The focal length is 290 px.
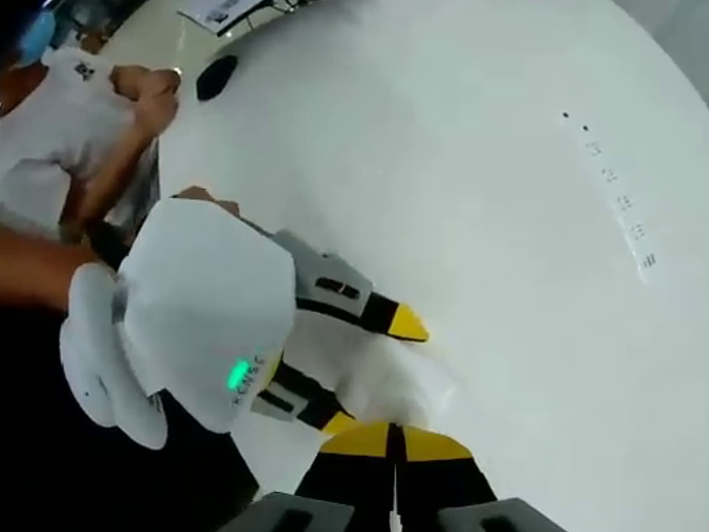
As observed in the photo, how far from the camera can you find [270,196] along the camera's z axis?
13.86 inches

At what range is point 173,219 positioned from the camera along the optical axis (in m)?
0.085

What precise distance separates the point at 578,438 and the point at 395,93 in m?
0.506

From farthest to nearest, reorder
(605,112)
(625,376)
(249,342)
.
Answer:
(605,112) > (625,376) > (249,342)

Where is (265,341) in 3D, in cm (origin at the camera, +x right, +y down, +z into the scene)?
(-2.6, 2.2, 8.1)

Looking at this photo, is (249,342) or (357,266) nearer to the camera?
(249,342)

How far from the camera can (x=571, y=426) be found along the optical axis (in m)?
0.238

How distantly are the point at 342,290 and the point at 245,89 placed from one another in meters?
0.425

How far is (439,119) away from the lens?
32.6 centimetres

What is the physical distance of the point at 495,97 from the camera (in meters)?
0.317

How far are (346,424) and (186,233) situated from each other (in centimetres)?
16.6

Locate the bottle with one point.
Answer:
[406, 383]

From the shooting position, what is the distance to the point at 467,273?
0.293m

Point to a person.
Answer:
[68, 99]

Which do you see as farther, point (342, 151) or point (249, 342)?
point (342, 151)

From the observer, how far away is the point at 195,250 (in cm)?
8.3

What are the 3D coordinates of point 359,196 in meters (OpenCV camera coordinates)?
(0.005, -0.080, 0.328)

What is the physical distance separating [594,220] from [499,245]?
0.143 meters

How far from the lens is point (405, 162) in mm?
325
